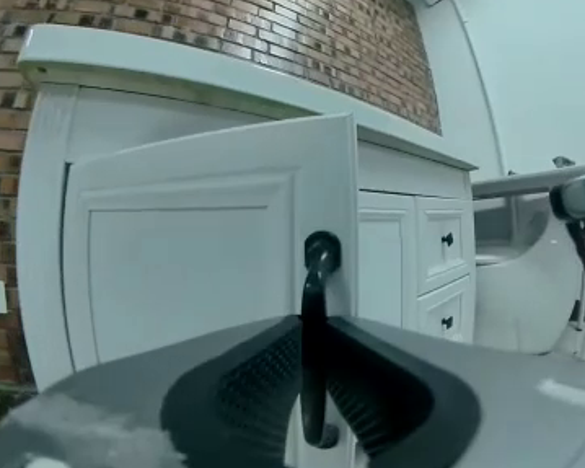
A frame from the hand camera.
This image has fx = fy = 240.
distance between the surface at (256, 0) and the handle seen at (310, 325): 46.6 in.
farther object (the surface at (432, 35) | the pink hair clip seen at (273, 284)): Not found.
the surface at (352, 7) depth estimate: 39.9 in.
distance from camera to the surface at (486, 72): 43.8 in.
